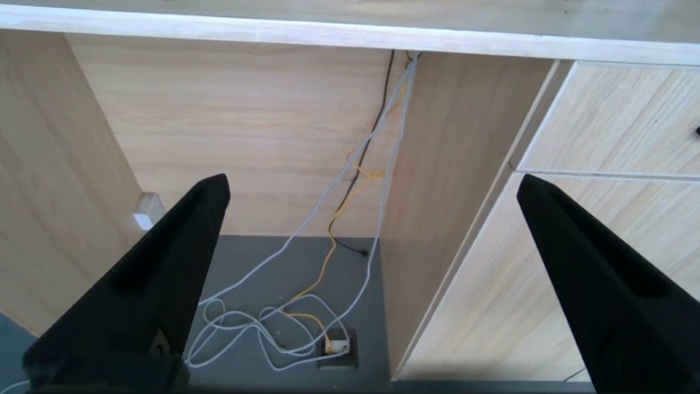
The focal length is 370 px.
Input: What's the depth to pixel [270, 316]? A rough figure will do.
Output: 110 centimeters
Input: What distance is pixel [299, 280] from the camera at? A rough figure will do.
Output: 117 centimeters
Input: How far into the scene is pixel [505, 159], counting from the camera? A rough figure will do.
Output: 42 centimeters
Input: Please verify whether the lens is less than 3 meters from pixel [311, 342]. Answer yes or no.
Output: yes
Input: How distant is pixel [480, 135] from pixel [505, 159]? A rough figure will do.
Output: 8 centimeters
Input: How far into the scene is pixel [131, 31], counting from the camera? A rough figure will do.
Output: 28 centimeters
